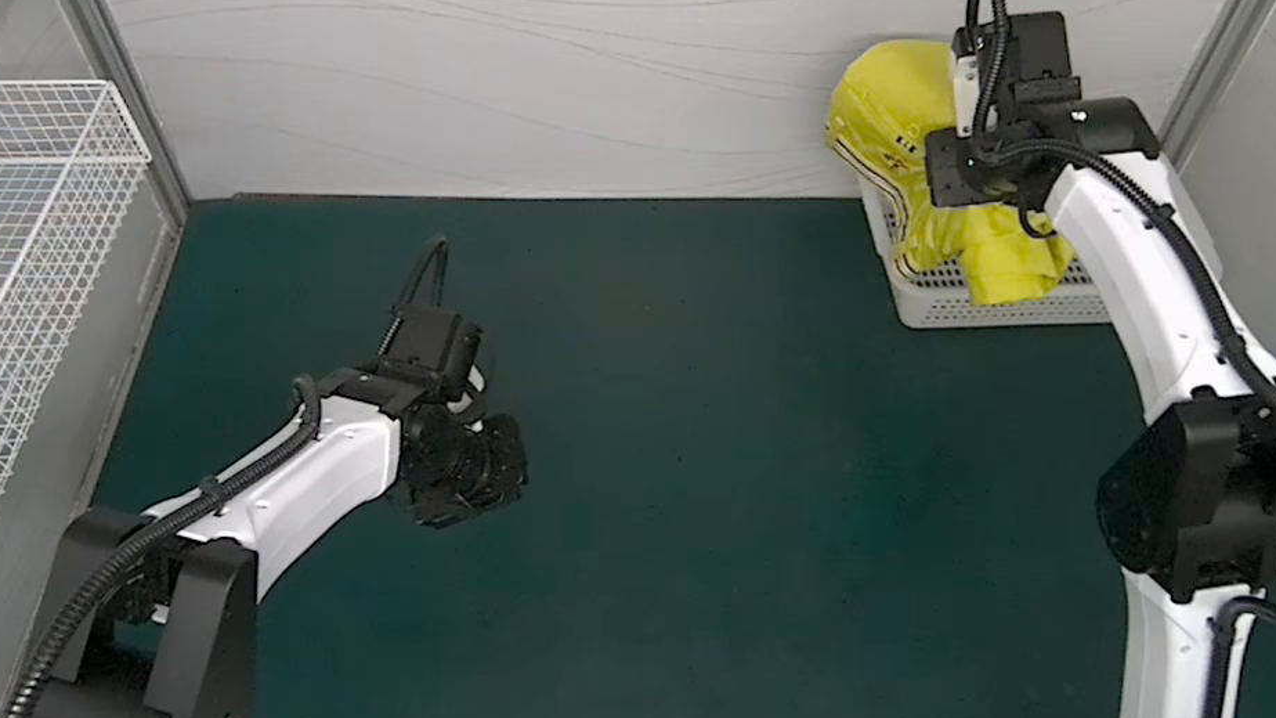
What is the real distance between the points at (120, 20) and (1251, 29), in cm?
117.7
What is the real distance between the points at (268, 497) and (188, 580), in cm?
7.8
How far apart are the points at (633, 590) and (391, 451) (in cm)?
36.5
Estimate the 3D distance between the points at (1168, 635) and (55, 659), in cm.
58.8
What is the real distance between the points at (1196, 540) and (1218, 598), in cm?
5.1
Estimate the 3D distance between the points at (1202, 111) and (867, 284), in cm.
43.6
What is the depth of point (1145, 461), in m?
0.573
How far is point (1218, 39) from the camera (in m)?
1.070
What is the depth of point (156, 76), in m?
1.115
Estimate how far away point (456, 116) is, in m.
1.152
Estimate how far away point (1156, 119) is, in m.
1.174
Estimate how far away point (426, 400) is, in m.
0.684
